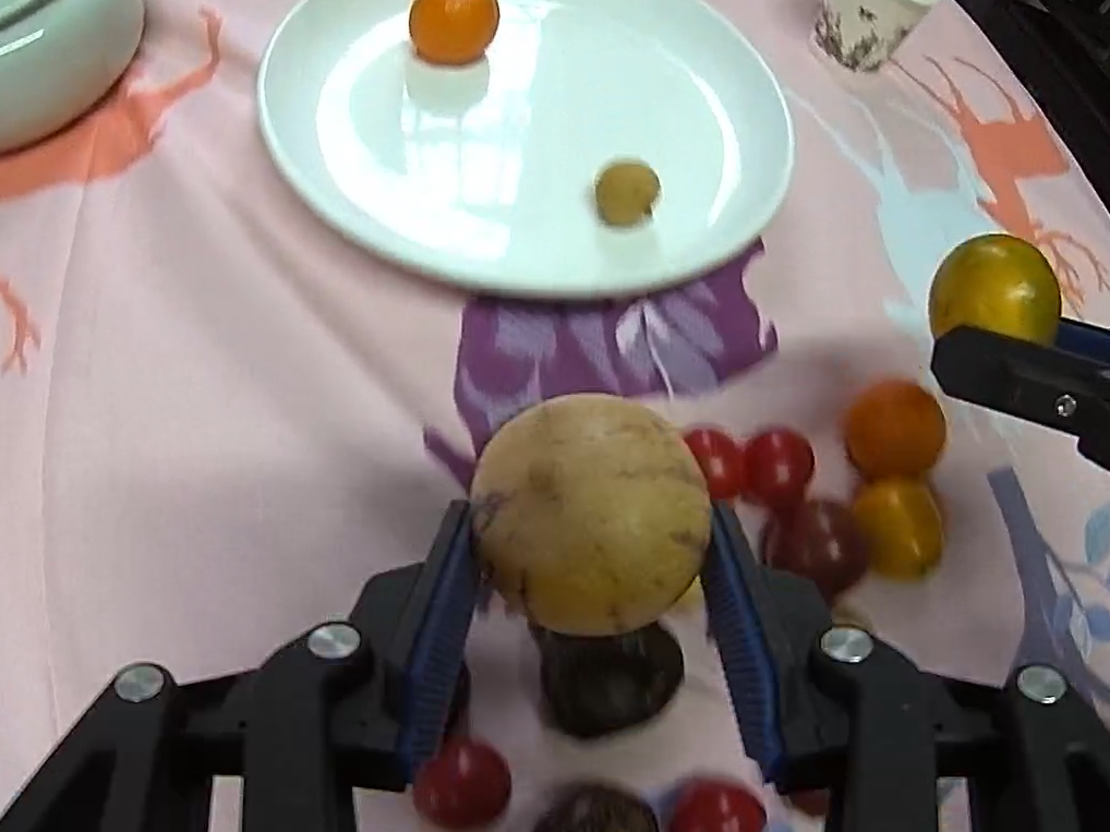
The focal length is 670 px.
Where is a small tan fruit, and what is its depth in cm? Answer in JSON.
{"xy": [627, 191], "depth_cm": 27.6}
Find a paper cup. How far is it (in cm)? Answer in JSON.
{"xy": [875, 0], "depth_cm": 34.3}
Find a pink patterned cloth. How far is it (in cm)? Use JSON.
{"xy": [153, 418], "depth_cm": 20.6}
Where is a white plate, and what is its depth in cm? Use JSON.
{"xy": [371, 167], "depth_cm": 27.6}
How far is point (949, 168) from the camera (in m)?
0.38
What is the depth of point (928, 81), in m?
0.42
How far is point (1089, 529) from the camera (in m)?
0.28
